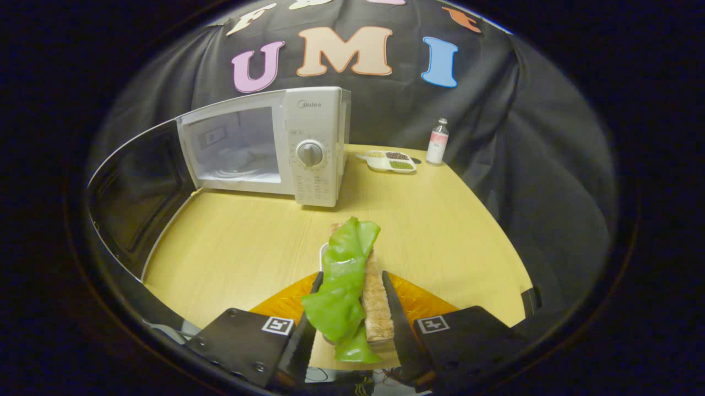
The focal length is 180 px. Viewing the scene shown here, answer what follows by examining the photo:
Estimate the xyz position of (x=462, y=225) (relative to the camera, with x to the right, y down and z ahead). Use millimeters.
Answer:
(252, 61, 351)

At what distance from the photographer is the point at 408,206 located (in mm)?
401

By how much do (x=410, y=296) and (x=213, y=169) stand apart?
519mm

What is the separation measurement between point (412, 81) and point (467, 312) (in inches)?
30.36

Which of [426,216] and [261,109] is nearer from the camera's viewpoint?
[261,109]

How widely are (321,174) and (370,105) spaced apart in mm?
495

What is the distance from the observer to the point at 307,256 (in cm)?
26.9

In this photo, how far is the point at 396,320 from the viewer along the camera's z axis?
69 mm

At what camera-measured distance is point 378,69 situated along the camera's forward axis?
1.594 feet

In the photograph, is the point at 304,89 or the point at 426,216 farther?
the point at 426,216

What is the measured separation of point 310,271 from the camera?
0.800ft

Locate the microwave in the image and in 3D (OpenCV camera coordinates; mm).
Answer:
(316,143), at (-59, -108, 268)

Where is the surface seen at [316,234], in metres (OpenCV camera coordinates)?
(-0.066, 0.067, 0.312)

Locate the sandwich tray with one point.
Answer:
(325, 254)

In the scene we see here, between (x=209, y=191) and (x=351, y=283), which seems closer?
(x=351, y=283)

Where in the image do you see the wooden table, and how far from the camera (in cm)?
[441, 231], 33.4 cm

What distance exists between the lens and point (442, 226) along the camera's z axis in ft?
1.132

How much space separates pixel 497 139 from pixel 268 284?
1059 mm

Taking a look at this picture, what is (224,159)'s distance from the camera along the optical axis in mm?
339

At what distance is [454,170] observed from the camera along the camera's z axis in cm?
79.0
